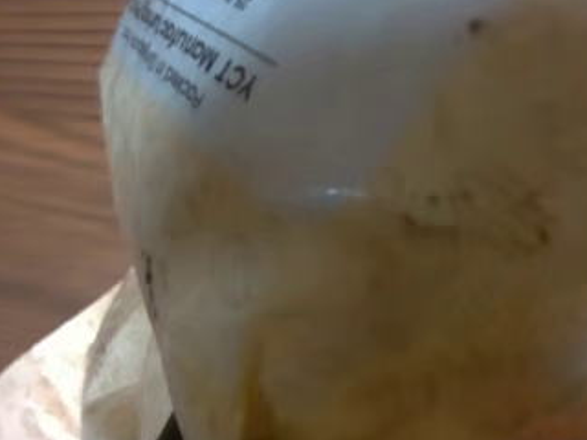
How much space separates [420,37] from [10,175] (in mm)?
179

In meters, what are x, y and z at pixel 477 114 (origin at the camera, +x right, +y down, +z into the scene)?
(0.065, -0.038, 0.214)

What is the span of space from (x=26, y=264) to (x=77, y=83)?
8.2cm

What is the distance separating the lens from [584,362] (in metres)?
0.215

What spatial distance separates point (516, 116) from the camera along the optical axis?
0.215 meters

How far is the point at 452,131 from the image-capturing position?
213 millimetres

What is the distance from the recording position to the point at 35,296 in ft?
0.828

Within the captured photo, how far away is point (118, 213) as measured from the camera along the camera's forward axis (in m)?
0.241

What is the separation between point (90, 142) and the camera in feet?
0.805

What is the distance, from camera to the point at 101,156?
0.245 m

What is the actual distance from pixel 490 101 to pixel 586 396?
0.109m

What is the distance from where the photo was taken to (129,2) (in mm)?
238

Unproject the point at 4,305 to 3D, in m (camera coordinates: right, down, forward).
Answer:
(-0.127, 0.038, 0.255)

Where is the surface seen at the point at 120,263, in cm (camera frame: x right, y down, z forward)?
(-7.3, 1.8, 24.6)

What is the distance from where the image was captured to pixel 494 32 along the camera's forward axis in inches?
8.48
